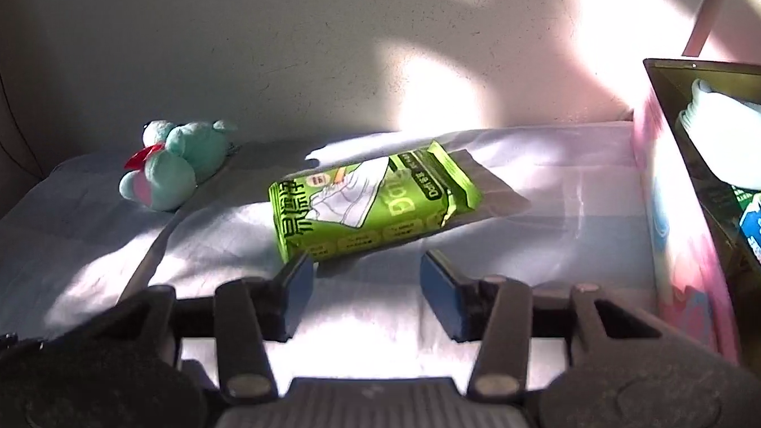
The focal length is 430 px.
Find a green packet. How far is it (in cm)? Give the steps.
Location: (372, 204)
Opposite edges: (275, 227), (468, 178)
Apparent size = √((468 − 275)² + (227 − 178)²) = 199 px
Physical size ≈ 12.6 cm
Depth = focal length × physical size / apparent size = 430 × 12.6 / 199 = 27.2 cm
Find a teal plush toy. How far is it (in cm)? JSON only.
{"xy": [178, 158], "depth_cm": 34.2}
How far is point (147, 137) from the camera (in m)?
0.36
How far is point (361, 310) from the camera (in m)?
0.21
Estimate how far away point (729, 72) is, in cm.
24.6
